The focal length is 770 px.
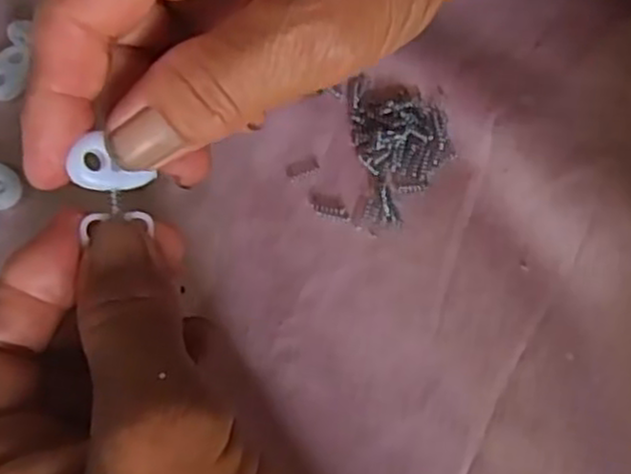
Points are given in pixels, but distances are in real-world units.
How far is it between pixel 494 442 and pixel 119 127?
0.139 m

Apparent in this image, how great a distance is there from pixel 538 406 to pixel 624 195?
2.91 inches

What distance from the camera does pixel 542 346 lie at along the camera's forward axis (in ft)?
0.769

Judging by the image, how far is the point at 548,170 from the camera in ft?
0.824

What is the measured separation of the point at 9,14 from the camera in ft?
1.012

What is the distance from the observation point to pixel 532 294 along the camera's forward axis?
244 millimetres

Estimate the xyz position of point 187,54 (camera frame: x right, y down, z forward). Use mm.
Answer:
(-30, -44, 189)

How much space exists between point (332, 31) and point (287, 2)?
13 mm

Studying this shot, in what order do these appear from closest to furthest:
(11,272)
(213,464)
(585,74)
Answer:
(213,464), (11,272), (585,74)

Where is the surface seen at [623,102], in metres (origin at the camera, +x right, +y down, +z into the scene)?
(0.109, -0.047, 0.264)

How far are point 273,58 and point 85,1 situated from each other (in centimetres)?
4.4

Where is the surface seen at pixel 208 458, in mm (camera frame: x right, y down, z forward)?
(-21, 44, 155)

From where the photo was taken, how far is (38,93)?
0.621 ft

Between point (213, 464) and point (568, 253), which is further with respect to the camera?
point (568, 253)

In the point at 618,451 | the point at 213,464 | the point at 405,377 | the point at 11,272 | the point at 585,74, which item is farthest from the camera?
the point at 585,74

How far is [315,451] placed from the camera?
0.235m

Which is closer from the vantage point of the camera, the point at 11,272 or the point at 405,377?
the point at 11,272

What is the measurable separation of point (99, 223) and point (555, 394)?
5.51 inches

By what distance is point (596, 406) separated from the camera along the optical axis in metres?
0.225

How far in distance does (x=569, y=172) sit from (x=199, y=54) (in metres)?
0.130

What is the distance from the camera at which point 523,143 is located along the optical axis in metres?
0.256

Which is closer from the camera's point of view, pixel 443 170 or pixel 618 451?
pixel 618 451

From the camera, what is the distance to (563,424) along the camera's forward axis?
22.4 cm
